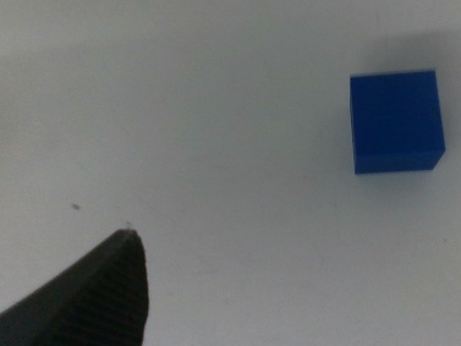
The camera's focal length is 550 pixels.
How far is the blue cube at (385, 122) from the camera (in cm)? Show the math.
Physical span ≈ 4.8 cm
Opposite edges: (353, 125), (440, 119)
Span in pixels = sqrt((440 - 353)^2 + (125 - 119)^2) = 87 px
Depth = focal length * physical span / span in pixels = 550 * 4.8 / 87 = 30.3 cm
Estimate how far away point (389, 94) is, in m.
0.31
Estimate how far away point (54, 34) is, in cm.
42.0
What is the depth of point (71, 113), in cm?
39.4
